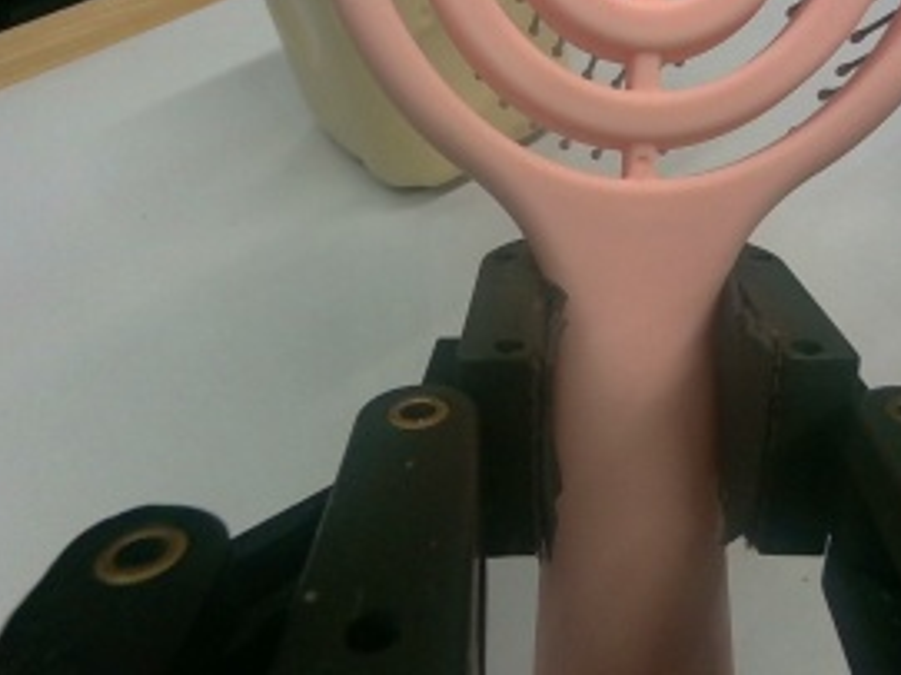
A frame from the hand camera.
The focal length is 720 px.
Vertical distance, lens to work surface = 18.2 centimeters
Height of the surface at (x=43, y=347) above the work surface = 0.0 centimeters
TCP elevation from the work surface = 8.9 centimeters
